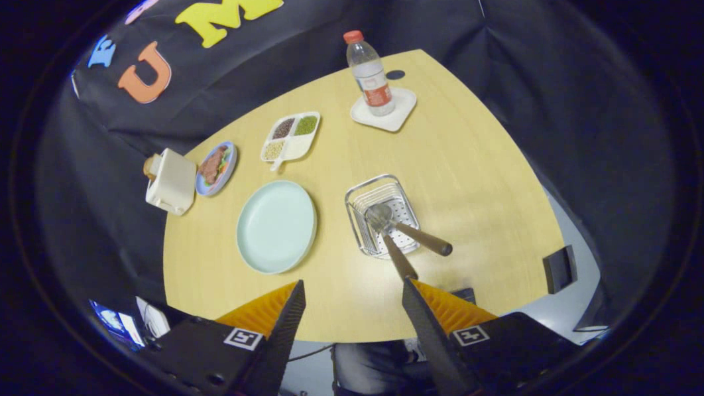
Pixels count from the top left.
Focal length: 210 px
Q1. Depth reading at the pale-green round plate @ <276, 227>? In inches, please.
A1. 16.1 inches

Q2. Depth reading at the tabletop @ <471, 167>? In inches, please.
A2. 12.7 inches

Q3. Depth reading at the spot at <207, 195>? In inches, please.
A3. 21.1 inches

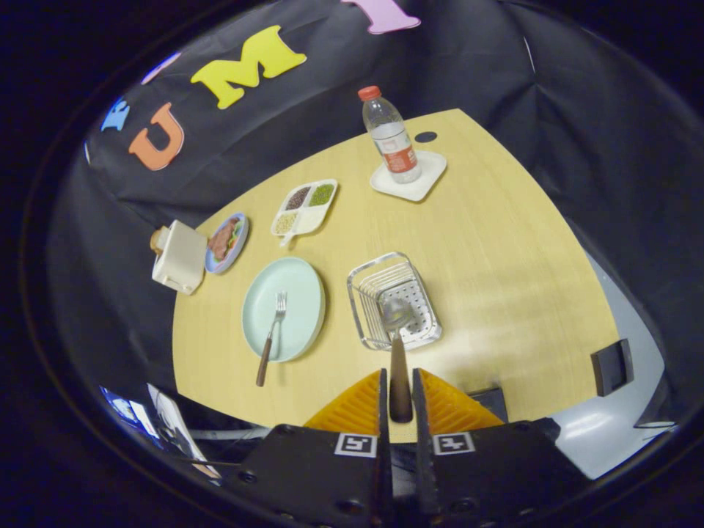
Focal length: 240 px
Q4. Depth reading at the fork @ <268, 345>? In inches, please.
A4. 14.4 inches

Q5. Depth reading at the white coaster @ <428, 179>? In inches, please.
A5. 15.6 inches

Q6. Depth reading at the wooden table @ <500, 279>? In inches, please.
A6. 10.4 inches

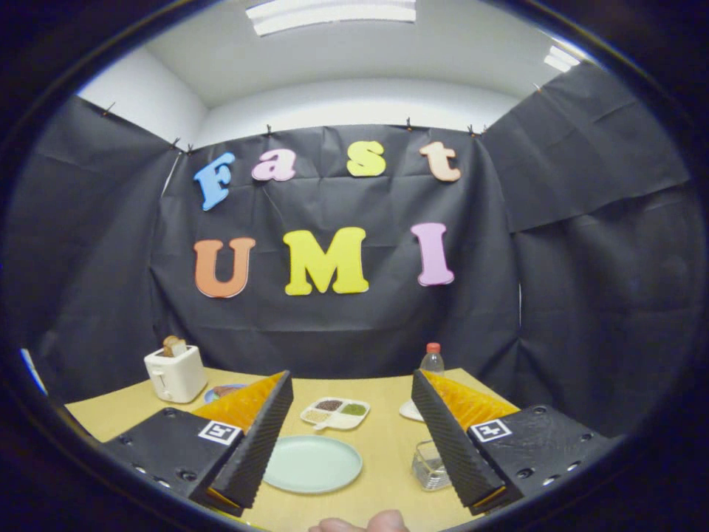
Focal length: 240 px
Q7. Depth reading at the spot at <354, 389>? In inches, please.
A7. 27.1 inches

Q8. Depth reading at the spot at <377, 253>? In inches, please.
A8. 40.2 inches

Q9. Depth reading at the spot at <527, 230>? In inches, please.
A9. 34.3 inches

